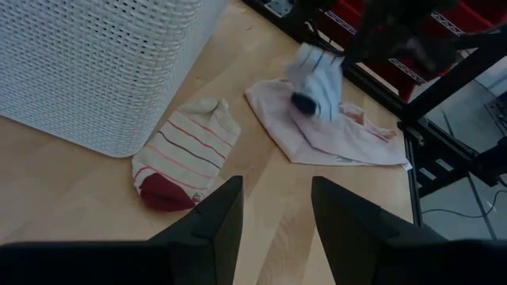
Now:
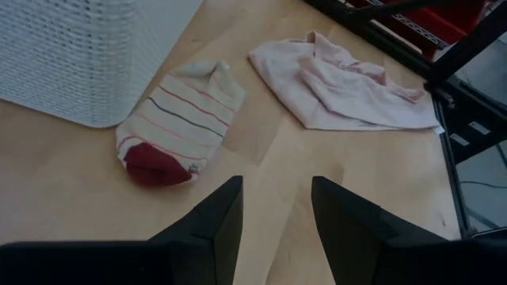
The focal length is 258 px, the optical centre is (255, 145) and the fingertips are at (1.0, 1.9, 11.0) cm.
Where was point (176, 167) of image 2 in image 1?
[182, 196]
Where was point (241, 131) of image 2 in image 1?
[235, 163]
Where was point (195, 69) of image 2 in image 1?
[200, 107]
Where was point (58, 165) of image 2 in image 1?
[83, 190]
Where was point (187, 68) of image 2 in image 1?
[193, 106]
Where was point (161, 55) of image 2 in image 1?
[172, 94]
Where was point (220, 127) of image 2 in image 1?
[219, 160]
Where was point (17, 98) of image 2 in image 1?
[53, 130]
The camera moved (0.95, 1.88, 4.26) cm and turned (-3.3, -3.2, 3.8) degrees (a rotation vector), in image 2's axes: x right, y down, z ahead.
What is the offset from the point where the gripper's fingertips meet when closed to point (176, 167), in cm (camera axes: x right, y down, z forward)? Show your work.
Match in image 1: (182, 196)
Lens distortion: small
Without the rotation = (182, 196) rotated by (3.3, 3.2, -3.8) degrees = (201, 184)
Disparity in x = 201 - 176 = 25 px
Pixels from centre = 201 - 255 = -54 px
Depth = (focal length * move right - pixels from centre * move ahead) / disparity = (258 * 0.95 - (-54) * 4.26) / 25 = (245.1 - (-230.04)) / 25 = 475.14 / 25 = 19.0 cm
Right of the camera = (x - centre x) * depth / focal length = (176 - 255) * 19.0 / 258 = -5.8 cm
Down from the camera = (y - centre y) * depth / focal length = (167 - 145) * 19.0 / 258 = 1.6 cm
Offset = (right, down, depth) - fingertips = (-5.8, 1.6, 19.0) - (1.0, 1.9, 11.0) = (-6.8, -0.3, 8.0) cm
If I closed now, would that point be between the fingertips? no
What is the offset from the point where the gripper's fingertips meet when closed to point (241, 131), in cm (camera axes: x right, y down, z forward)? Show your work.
Match in image 1: (235, 163)
Lens distortion: small
Without the rotation = (235, 163) rotated by (3.3, 3.2, -3.8) degrees = (250, 149)
Disparity in y = 149 - 131 = 18 px
Pixels from centre = 149 - 145 = 4 px
Depth = (focal length * move down - pixels from centre * move ahead) / disparity = (258 * 1.88 - 4 * 4.26) / 18 = (485.04 - 17.04) / 18 = 468 / 18 = 26.0 cm
Right of the camera = (x - centre x) * depth / focal length = (241 - 255) * 26.0 / 258 = -1.4 cm
Down from the camera = (y - centre y) * depth / focal length = (131 - 145) * 26.0 / 258 = -1.4 cm
Offset = (right, down, depth) - fingertips = (-1.4, -1.4, 26.0) - (1.0, 1.9, 11.0) = (-2.4, -3.3, 15.0) cm
If I closed now, would that point be between the fingertips? no
